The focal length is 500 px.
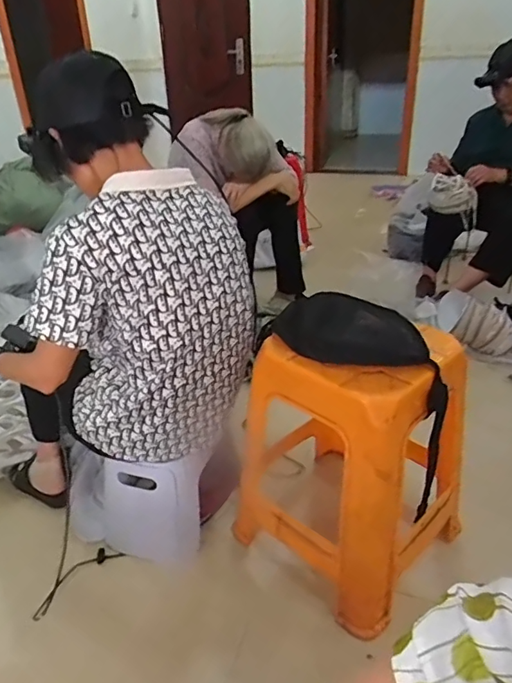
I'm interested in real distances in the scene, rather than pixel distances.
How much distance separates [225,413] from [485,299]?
143.9cm

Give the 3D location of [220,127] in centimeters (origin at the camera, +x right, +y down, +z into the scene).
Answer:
(-12.5, -76.2, 177.8)

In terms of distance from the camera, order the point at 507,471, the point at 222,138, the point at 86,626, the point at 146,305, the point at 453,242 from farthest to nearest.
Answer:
the point at 453,242 > the point at 222,138 > the point at 507,471 > the point at 86,626 > the point at 146,305

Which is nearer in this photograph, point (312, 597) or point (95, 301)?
point (95, 301)

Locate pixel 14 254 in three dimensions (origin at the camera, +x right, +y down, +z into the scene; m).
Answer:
(-1.074, -0.385, 2.219)

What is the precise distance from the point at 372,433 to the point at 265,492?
2.039 feet

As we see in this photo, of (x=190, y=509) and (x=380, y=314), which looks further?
(x=190, y=509)

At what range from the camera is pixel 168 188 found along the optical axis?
81.5cm

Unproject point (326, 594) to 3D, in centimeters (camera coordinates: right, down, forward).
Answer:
(13.8, 49.5, 97.7)

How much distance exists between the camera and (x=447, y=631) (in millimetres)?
393

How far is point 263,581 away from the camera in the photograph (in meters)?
1.019

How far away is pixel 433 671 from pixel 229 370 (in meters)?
0.637

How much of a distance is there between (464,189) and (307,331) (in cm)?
126.0

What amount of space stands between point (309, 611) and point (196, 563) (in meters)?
0.247

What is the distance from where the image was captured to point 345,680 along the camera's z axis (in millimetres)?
840

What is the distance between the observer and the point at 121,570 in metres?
1.032

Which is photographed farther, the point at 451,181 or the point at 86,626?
the point at 451,181

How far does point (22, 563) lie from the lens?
108.2 cm

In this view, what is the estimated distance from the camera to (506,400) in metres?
1.474

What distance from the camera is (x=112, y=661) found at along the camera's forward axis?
0.907 metres

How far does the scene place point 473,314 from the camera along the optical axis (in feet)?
5.315

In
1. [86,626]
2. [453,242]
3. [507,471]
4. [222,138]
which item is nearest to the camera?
[86,626]

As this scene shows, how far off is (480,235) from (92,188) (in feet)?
6.086
